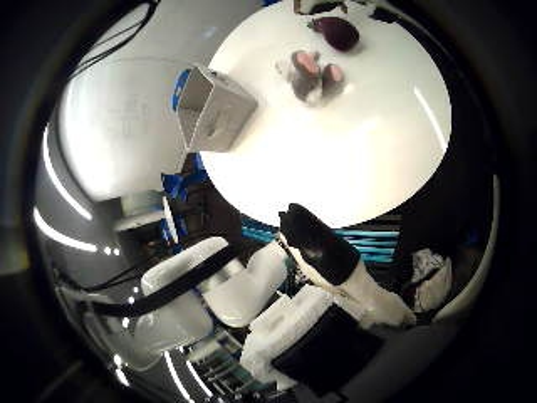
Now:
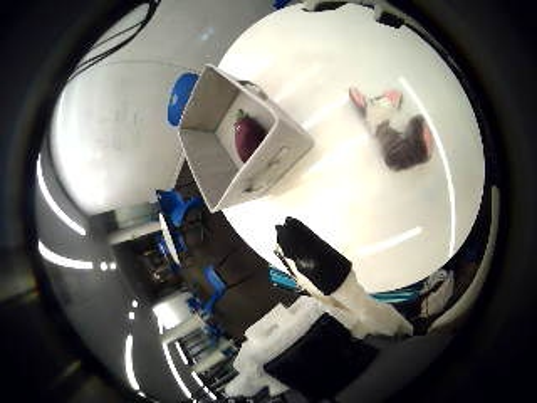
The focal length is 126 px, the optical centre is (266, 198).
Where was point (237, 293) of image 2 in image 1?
hidden
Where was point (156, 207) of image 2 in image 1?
[162, 194]
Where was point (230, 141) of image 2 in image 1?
hidden
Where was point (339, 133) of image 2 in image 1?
[273, 93]
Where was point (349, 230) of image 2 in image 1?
[283, 161]
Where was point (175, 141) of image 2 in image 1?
[177, 127]
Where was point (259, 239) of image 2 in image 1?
[228, 186]
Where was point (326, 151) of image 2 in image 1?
[265, 107]
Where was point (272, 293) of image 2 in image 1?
hidden
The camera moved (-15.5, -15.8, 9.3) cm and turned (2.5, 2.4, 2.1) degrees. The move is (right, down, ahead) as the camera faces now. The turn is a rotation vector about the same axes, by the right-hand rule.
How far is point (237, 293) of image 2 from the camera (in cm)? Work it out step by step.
Match in image 1: hidden, so can't triangulate
Depth by eye ~ 220.6 cm
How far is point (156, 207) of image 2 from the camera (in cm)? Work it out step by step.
Match in image 1: (162, 194)
Lens distortion: too large to triangulate
Depth by eye ~ 389.0 cm
